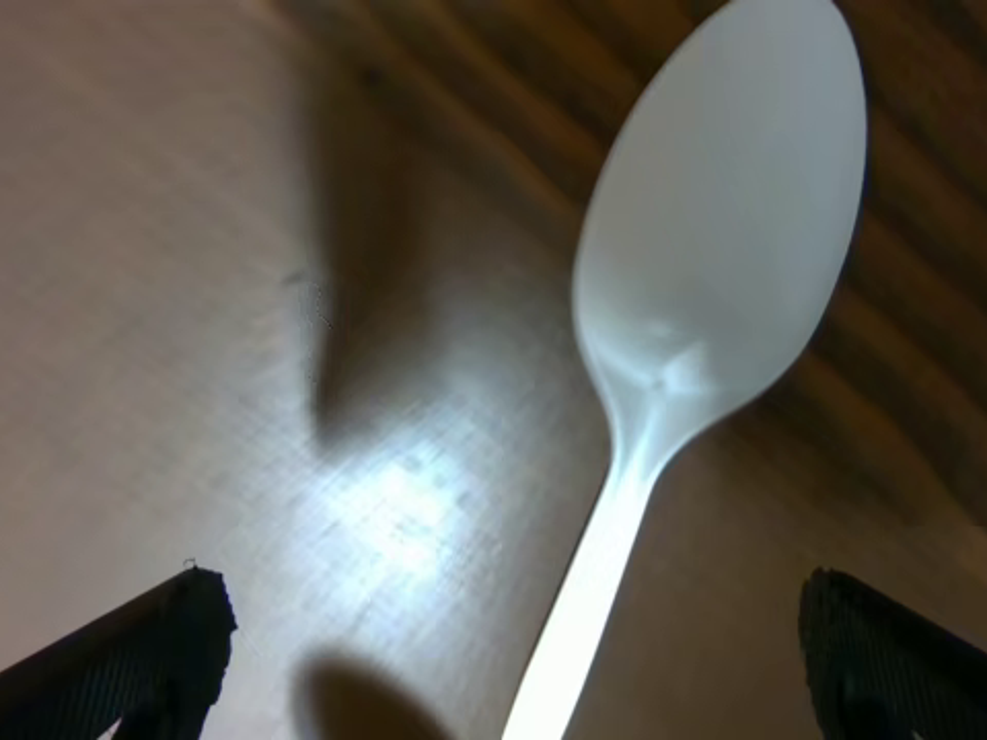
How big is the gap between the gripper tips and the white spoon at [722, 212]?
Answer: 6.6 centimetres.
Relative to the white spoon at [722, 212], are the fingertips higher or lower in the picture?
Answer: Lower.
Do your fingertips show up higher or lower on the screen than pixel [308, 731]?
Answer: Higher.
